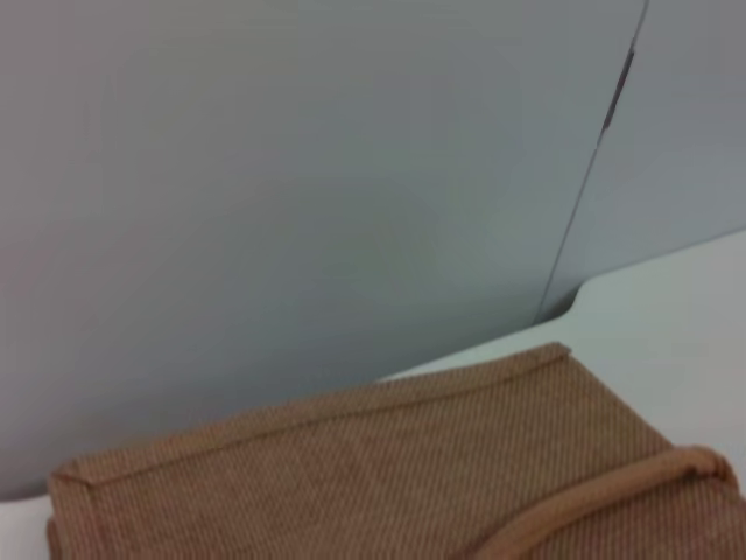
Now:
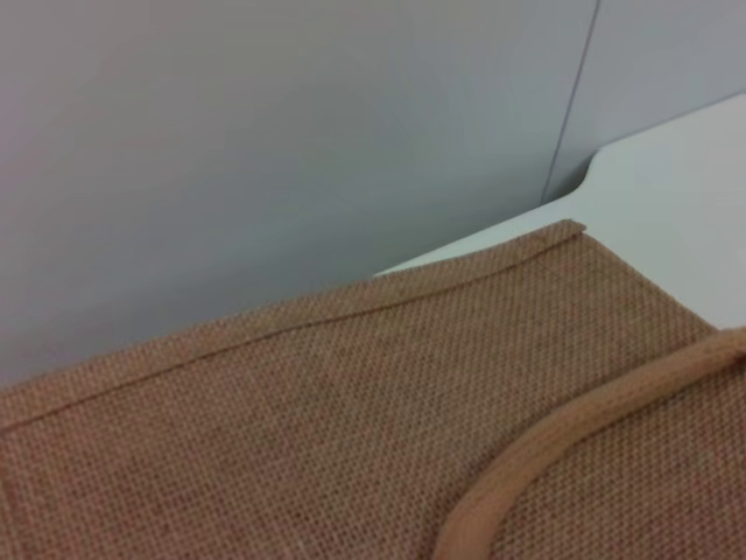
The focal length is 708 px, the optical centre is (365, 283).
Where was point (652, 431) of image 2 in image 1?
[617, 525]
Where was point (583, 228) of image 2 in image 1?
[569, 350]
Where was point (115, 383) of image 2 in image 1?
[189, 452]
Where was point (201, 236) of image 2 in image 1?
[256, 334]
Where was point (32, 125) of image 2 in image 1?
[149, 245]
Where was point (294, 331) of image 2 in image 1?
[330, 420]
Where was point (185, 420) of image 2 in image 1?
[243, 487]
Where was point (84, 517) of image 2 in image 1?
[163, 559]
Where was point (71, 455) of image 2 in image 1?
[153, 508]
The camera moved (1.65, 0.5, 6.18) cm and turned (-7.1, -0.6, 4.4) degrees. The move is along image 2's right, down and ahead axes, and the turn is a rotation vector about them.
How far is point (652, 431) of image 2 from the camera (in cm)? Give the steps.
In image 1: (617, 525)
Lens distortion: small
With the camera's turn undone = (617, 525) rotated by (7.1, 0.6, -4.4) degrees = (631, 412)
Shift in x = 631 − 652 = -21 px
Pixels from centre = 631 − 365 = 266 px
Depth = (focal length × move right − pixels from centre × move ahead) / shift = (708 × 1.65 − 266 × 6.18) / (-21) = (1168.2 − 1643.88) / (-21) = -475.68 / (-21) = 22.7 cm
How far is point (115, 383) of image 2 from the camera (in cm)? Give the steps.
In image 1: (189, 452)
Lens distortion: small
With the camera's turn undone = (189, 452) rotated by (7.1, 0.6, -4.4) degrees = (211, 374)
Shift in x = 211 − 115 = 96 px
Pixels from centre = 211 − 365 = -154 px
Depth = (focal length × move right − pixels from centre × move ahead) / shift = (708 × 1.65 − (-154) × 6.18) / 96 = (1168.2 − (-951.72)) / 96 = 2119.92 / 96 = 22.1 cm
